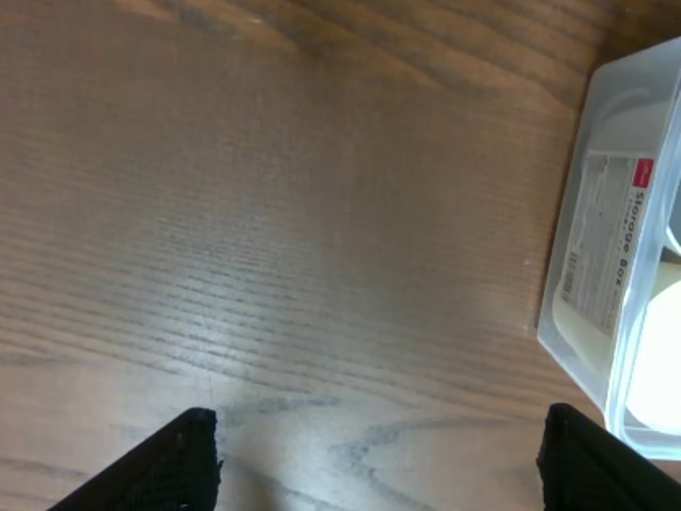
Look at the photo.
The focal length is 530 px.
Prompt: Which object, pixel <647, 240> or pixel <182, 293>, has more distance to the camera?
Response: pixel <182, 293>

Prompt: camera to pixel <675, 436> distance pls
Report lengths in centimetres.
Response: 22.5 cm

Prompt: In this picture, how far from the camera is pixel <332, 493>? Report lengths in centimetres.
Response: 32.2 cm

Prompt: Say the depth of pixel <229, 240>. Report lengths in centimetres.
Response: 28.2 cm

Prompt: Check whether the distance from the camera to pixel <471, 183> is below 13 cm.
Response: no

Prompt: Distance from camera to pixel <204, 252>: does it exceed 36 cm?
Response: no

